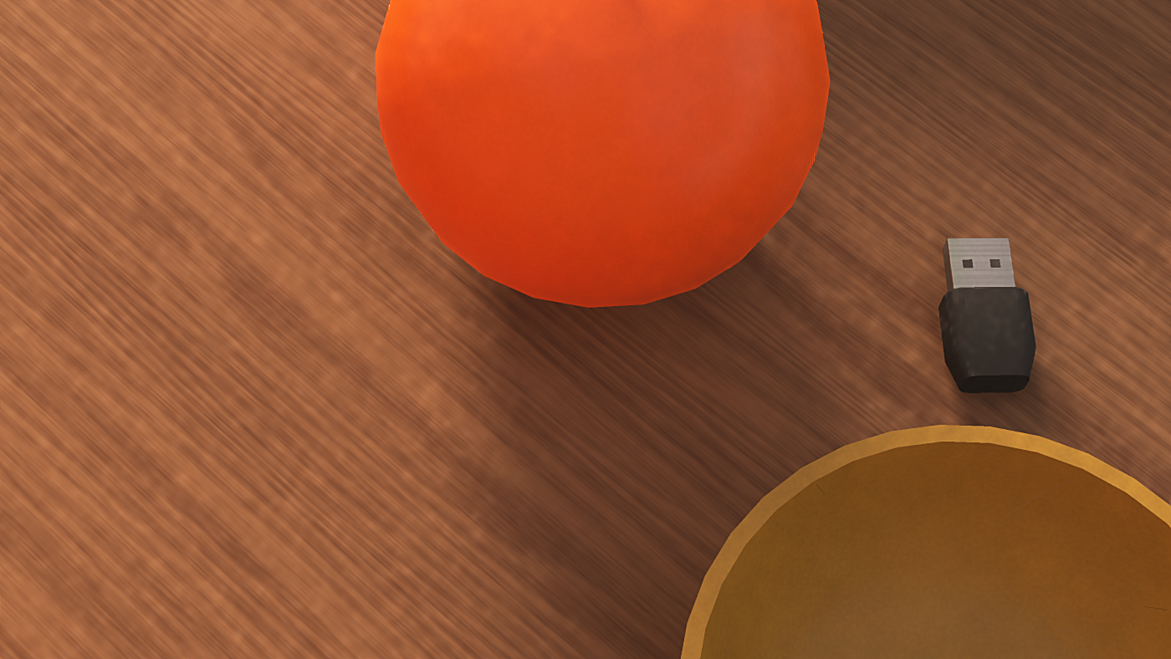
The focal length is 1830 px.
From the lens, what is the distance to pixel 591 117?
29.0cm

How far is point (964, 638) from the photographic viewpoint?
0.319 meters

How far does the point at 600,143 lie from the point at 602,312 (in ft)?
0.210

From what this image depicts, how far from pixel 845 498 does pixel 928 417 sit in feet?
0.126

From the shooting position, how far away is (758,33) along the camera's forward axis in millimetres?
297

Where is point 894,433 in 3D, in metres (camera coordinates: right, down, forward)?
(0.052, 0.017, 0.306)

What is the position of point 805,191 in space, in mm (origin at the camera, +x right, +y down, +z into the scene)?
(43, -27, 362)

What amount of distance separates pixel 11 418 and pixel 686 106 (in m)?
0.139

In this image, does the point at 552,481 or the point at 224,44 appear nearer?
the point at 552,481

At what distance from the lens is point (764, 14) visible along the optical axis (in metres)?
0.299

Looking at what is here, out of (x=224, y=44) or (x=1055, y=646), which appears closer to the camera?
(x=1055, y=646)

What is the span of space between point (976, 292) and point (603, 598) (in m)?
0.090

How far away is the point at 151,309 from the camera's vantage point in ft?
1.137

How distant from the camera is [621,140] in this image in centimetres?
29.1

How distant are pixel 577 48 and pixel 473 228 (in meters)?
0.037

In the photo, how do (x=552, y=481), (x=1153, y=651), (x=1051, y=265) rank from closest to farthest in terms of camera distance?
(x=1153, y=651)
(x=552, y=481)
(x=1051, y=265)

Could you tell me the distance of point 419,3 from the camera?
304 millimetres

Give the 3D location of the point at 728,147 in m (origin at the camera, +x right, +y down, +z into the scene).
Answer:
(0.023, -0.029, 0.297)

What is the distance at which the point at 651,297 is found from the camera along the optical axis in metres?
0.321

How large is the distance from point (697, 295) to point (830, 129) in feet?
0.155

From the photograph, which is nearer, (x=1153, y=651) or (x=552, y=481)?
(x=1153, y=651)

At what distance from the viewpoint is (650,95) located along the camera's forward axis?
0.951ft

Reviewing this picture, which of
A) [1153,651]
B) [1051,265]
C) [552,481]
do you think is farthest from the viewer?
[1051,265]
